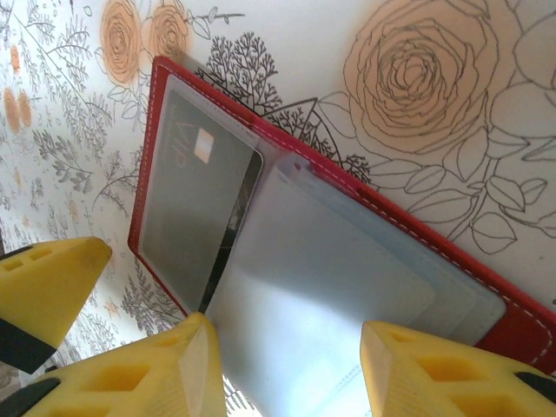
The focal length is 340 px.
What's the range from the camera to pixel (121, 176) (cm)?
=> Pixel (121, 176) lies at roughly 19.1 cm from the camera.
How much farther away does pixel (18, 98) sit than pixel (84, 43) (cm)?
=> How much farther pixel (18, 98) is than pixel (84, 43) from the camera: 9.6 cm.
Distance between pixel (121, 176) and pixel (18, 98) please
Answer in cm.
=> distance from pixel (121, 176) to pixel (18, 98) is roughly 17.8 cm
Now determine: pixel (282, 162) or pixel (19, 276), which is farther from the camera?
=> Between pixel (19, 276) and pixel (282, 162), the one that lies farther from the camera is pixel (19, 276).
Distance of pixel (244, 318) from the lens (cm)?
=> Pixel (244, 318) appears at a camera distance of 11.3 cm.
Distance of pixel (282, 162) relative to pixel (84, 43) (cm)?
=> Measured point to point, pixel (84, 43) and pixel (282, 162) are 16.1 cm apart.
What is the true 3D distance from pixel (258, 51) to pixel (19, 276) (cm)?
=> The estimated distance from pixel (19, 276) to pixel (258, 51) is 15.4 cm.
